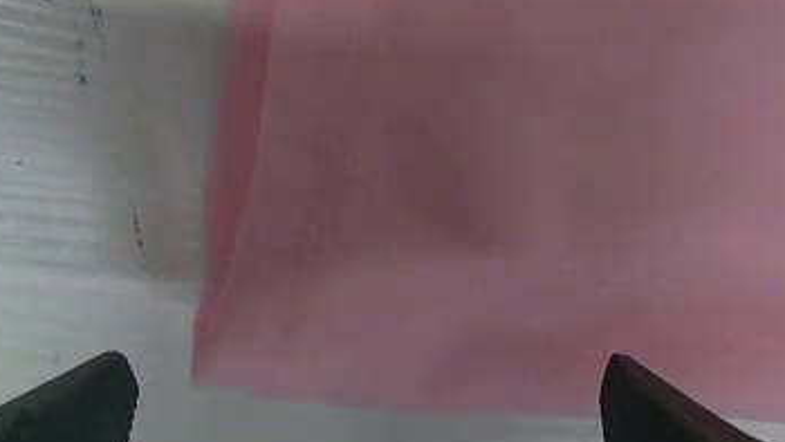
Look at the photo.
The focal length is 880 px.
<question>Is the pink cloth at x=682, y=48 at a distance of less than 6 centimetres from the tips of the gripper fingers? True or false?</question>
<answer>false</answer>
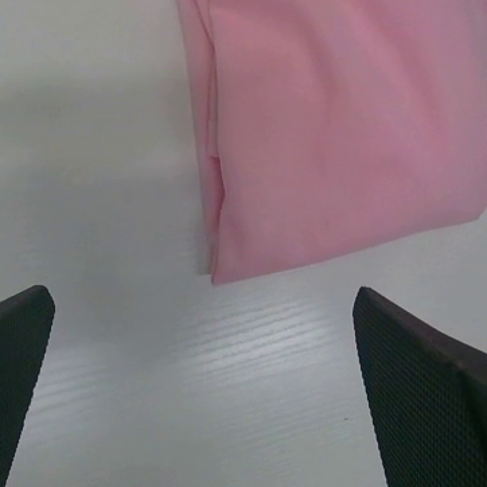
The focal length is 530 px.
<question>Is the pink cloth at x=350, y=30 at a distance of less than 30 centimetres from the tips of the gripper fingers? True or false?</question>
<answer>true</answer>
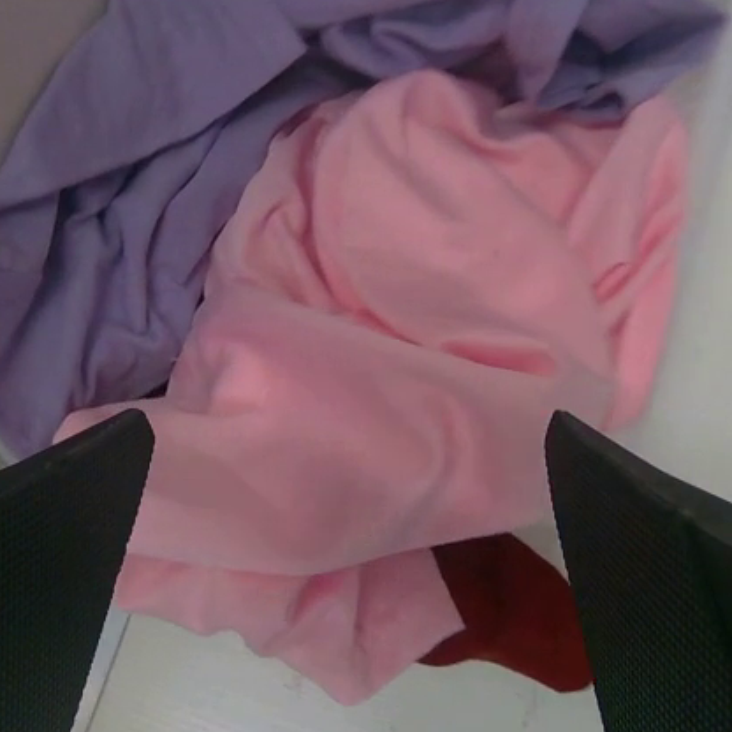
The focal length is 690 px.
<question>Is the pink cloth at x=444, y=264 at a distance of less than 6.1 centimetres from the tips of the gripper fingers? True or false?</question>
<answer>false</answer>
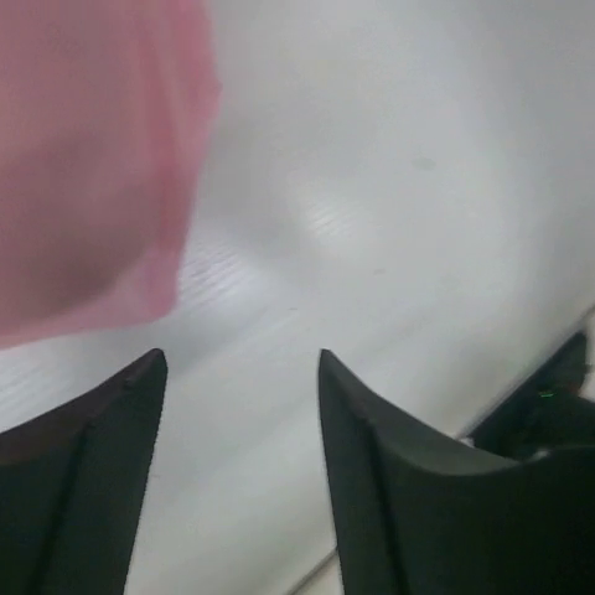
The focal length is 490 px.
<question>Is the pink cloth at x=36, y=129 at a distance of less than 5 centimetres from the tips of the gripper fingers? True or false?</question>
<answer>false</answer>
